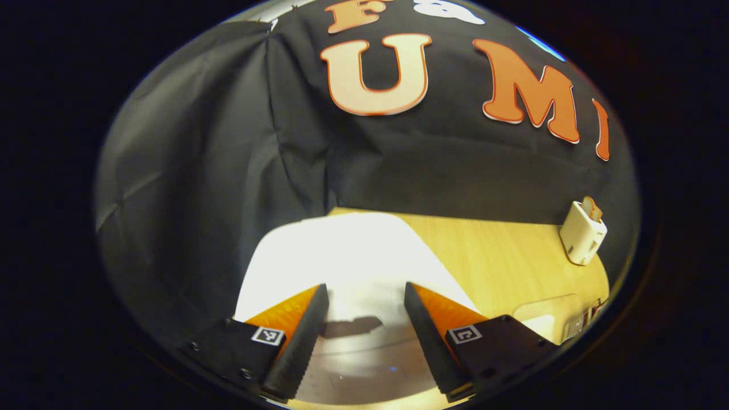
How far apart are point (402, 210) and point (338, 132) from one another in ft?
1.214

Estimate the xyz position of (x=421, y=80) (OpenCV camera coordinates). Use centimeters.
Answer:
(14.1, -35.6, 32.6)

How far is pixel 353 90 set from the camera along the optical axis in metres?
0.417

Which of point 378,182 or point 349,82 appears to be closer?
point 349,82

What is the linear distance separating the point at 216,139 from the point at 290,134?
278 millimetres

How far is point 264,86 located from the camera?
0.500 meters

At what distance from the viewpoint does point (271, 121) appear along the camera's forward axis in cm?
56.4

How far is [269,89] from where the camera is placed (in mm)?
512

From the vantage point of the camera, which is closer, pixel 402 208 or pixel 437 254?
pixel 437 254

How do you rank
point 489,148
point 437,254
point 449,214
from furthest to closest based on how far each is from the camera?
point 449,214 → point 437,254 → point 489,148

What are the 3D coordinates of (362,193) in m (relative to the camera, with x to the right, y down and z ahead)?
(-0.003, -0.058, 0.643)

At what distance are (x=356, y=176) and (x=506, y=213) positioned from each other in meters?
0.557

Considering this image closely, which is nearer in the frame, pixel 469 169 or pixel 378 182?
pixel 469 169

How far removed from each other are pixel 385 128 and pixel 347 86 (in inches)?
7.62

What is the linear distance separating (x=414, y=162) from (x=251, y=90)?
68.5 cm

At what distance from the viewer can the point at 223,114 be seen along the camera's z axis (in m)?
0.408

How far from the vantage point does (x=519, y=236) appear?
0.449 m

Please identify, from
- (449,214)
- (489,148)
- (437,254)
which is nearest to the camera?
(489,148)

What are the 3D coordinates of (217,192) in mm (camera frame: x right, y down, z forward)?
(-484, -57, 460)

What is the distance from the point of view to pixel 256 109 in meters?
0.506

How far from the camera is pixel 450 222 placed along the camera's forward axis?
57.5 cm

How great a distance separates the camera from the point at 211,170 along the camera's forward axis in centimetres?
42.7

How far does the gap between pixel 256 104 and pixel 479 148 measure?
0.771 metres
